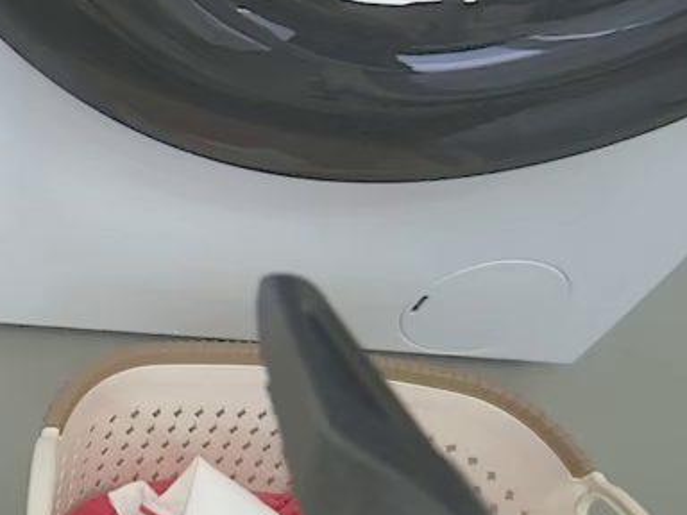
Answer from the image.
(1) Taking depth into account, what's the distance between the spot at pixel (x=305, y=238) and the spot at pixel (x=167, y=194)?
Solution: 10.1 centimetres
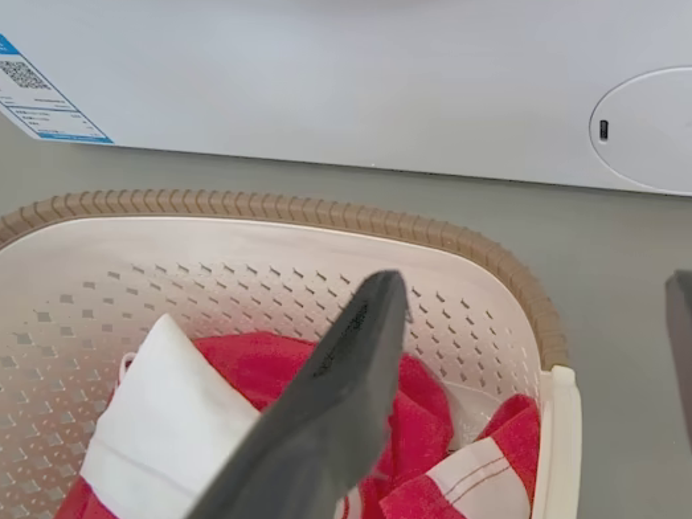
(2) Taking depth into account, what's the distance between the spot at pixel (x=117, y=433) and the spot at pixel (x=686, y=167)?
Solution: 30.8 centimetres
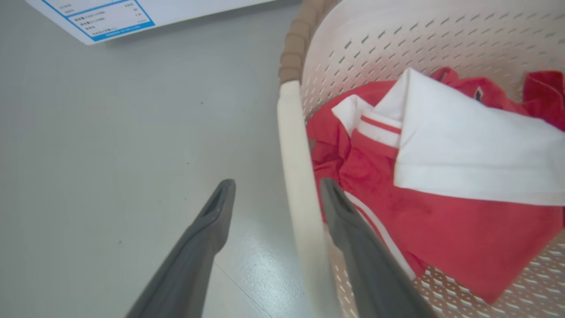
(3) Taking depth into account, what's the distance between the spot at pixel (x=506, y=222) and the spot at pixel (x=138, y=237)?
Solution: 34.2 centimetres
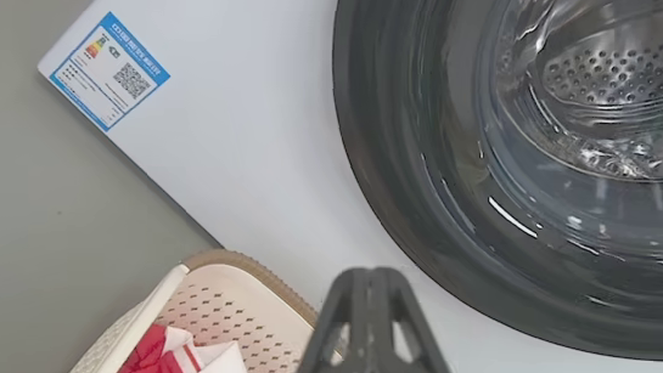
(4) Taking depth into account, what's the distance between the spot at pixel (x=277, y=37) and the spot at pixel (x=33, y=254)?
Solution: 28.3 centimetres
